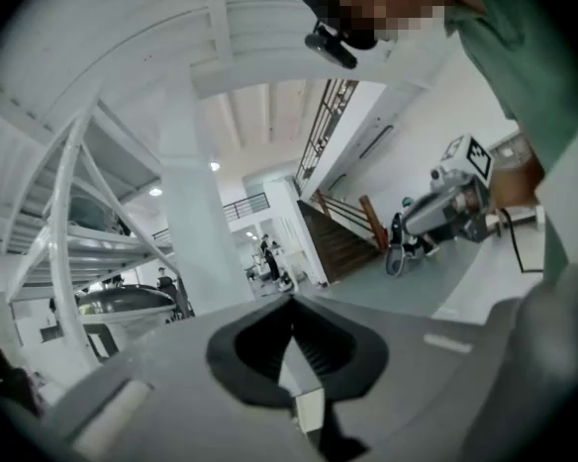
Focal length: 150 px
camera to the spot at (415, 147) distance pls 248.8 centimetres
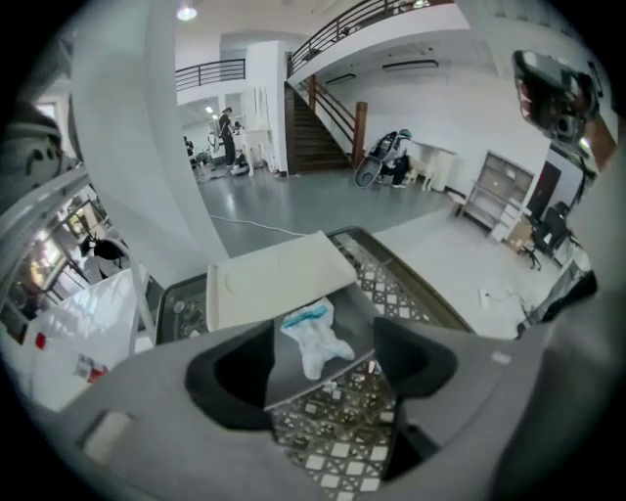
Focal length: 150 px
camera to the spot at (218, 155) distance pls 345.6 centimetres
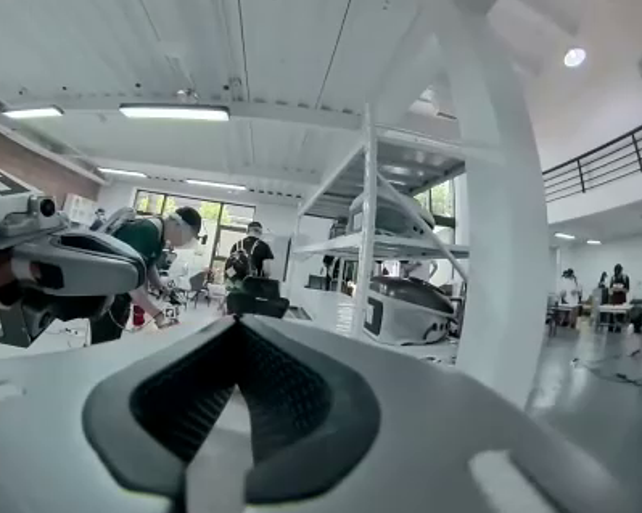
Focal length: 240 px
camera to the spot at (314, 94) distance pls 217.3 centimetres
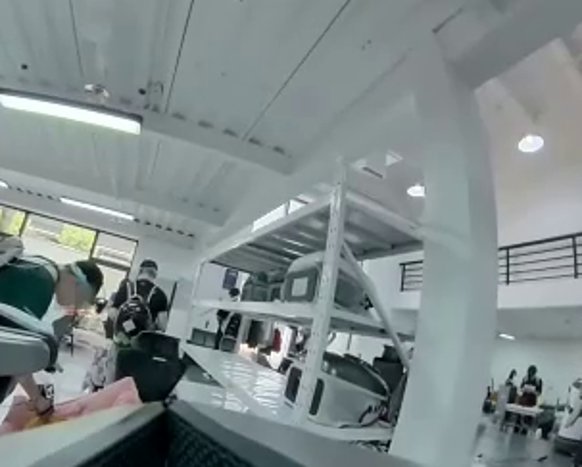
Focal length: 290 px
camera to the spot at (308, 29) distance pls 165.5 centimetres
